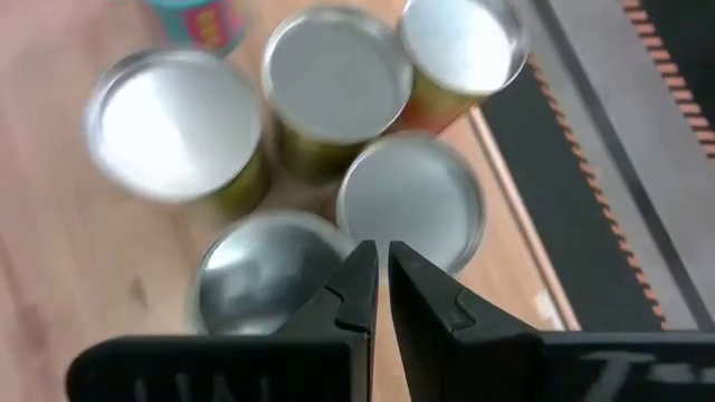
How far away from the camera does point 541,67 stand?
1.341 m

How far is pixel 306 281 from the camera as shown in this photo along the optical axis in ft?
0.481

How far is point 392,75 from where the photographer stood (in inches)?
6.64

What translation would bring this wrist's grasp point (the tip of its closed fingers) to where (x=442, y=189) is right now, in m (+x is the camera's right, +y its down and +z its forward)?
(0.029, -0.024, 0.054)

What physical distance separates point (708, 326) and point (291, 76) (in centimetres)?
186.9

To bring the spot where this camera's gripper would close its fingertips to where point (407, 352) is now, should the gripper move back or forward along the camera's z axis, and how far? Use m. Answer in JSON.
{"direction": "back", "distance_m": 0.025}

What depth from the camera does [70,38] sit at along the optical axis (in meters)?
0.281

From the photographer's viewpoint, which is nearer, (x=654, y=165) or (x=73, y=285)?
(x=73, y=285)

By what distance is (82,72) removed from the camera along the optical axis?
0.913 ft

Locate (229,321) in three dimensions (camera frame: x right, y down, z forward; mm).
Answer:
(-49, 47, 141)

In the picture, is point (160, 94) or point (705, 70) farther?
point (705, 70)

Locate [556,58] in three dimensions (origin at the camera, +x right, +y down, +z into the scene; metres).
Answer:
(0.763, -0.536, 1.361)

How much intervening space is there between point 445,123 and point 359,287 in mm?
158

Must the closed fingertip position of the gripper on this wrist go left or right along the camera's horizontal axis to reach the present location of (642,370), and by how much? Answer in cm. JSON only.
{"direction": "right", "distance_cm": 1.7}

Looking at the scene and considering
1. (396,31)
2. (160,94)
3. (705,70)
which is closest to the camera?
(160,94)

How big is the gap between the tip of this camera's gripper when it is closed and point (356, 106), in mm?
81

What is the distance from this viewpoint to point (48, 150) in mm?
265

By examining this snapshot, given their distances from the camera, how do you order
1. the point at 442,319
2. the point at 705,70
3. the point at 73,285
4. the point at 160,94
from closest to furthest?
1. the point at 442,319
2. the point at 160,94
3. the point at 73,285
4. the point at 705,70

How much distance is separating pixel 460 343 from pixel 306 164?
0.541ft

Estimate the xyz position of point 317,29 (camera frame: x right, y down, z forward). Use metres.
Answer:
(-0.017, -0.078, 0.165)

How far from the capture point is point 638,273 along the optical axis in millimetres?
1279

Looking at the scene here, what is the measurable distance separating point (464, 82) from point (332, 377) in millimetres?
166

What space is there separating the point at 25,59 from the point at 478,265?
1.220ft

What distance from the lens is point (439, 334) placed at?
6.2 centimetres

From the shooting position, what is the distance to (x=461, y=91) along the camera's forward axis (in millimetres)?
173

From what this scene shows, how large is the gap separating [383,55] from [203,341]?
6.29 inches

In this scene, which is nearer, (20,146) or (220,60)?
(220,60)
